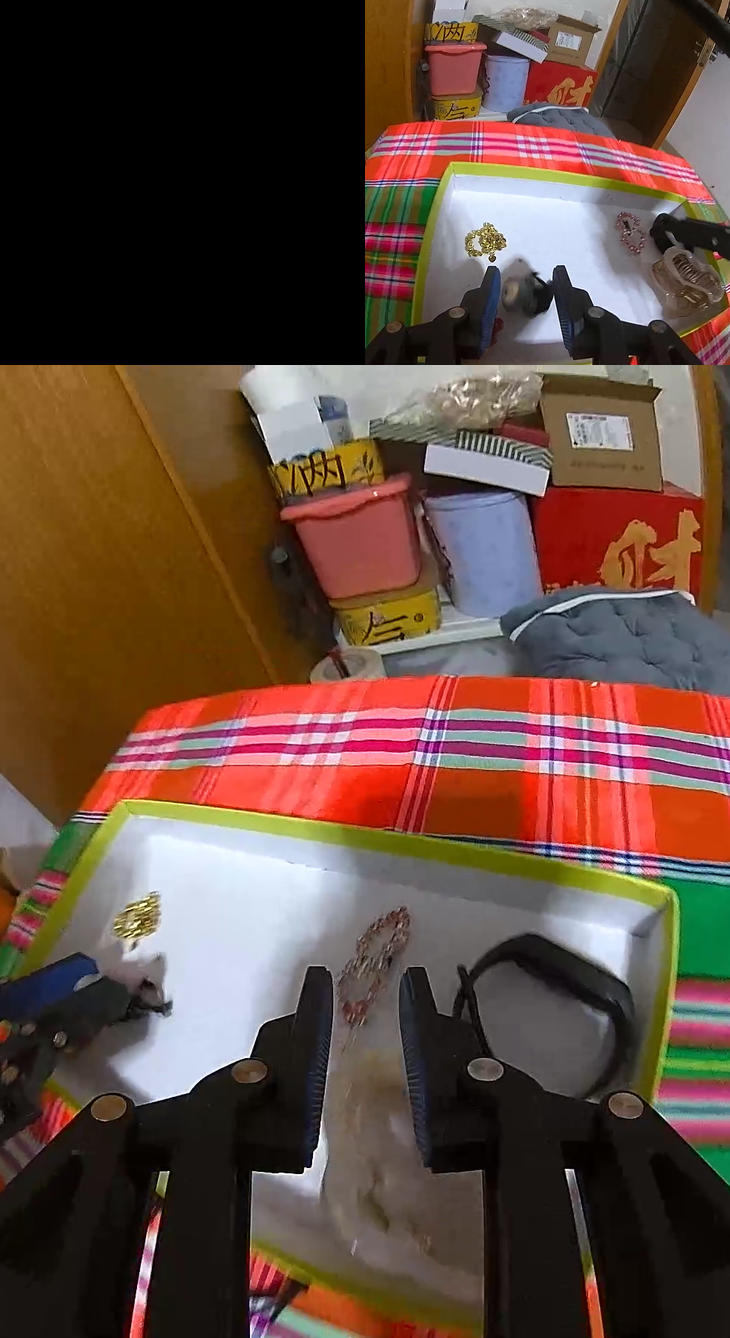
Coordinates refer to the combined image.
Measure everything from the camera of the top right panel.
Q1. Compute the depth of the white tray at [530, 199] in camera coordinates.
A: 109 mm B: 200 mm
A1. B

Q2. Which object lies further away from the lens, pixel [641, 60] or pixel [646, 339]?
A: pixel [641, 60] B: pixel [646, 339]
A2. A

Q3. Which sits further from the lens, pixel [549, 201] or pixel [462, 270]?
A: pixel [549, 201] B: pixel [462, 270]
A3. A

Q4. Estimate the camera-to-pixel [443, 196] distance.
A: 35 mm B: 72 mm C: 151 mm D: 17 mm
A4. C

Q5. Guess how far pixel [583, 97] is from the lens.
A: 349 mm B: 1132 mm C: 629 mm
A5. B

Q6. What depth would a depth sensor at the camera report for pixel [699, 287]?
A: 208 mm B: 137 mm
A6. B

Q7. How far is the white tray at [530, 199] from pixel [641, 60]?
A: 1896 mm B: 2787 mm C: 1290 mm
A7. A

